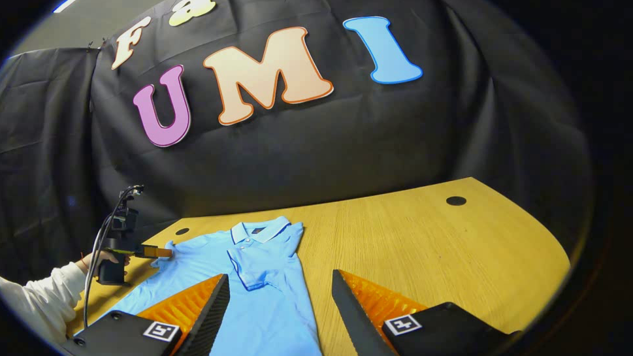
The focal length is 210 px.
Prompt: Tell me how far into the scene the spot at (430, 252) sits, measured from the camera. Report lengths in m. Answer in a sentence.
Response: The camera sees the spot at (430, 252) at a depth of 0.302 meters.

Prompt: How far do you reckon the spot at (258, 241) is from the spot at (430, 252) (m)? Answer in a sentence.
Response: The Euclidean distance from the spot at (258, 241) to the spot at (430, 252) measures 0.371 meters.

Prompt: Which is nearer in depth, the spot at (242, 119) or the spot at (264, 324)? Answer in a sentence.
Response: Of the spot at (242, 119) and the spot at (264, 324), the shallower in depth is the spot at (264, 324).

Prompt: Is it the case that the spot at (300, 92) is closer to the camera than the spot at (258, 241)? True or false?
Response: False.

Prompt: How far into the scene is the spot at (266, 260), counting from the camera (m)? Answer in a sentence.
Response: From the viewpoint of this photo, the spot at (266, 260) is 0.365 meters away.

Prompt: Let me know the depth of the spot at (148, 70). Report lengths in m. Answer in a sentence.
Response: The camera depth at the spot at (148, 70) is 0.498 meters.

